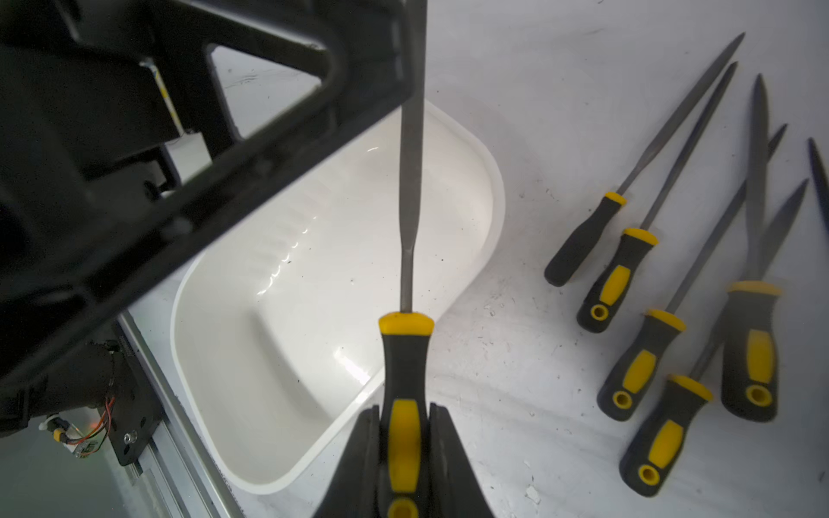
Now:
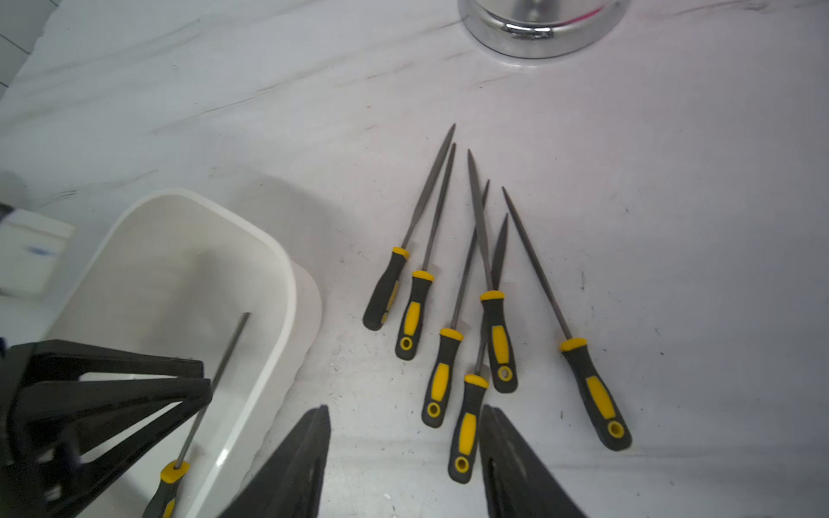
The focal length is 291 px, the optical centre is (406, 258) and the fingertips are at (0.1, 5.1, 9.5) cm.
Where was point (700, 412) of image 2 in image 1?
out of view
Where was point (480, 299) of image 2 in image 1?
[730, 288]
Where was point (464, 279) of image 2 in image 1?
[703, 255]
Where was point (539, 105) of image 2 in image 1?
out of view
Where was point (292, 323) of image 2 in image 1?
[485, 246]
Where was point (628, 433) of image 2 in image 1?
out of view
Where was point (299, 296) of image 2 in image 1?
[500, 220]
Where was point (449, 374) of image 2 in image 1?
[654, 367]
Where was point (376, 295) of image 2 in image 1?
[569, 245]
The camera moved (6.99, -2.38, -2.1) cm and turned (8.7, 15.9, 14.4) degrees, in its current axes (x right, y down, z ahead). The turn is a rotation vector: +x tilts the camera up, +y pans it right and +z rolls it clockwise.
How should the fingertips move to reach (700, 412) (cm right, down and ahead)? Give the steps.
Match in image 1: out of view, so can't triangulate
Depth ~ 18.4 cm
Right of the camera ~ 18.8 cm
Down from the camera ~ 9.1 cm
Offset = (right, down, depth) - fingertips = (18.8, 9.1, 18.4) - (0.1, 5.1, 9.5) = (18.7, 4.0, 8.9) cm
Would the fingertips close on that exact spot? no
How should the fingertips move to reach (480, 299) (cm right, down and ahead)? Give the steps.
Match in image 1: (730, 288)
Lens distortion: small
With the camera's turn undone = (730, 288) rotated by (-8.7, -15.9, -14.4) degrees = (594, 265)
Shift in x = 594 - 480 = 114 px
Pixels from centre = 594 - 406 = 188 px
Depth = (focal length * move right - pixels from centre * move ahead) / shift = (291 * 6.99 - 188 * (-2.1)) / 114 = (2034.09 - (-394.8)) / 114 = 2428.89 / 114 = 21.3 cm
Right of the camera ~ 5.4 cm
Down from the camera ~ 2.8 cm
Offset = (right, down, depth) - fingertips = (5.4, 2.8, 21.3) - (0.1, 5.1, 9.5) = (5.3, -2.3, 11.8) cm
Would the fingertips close on that exact spot? no
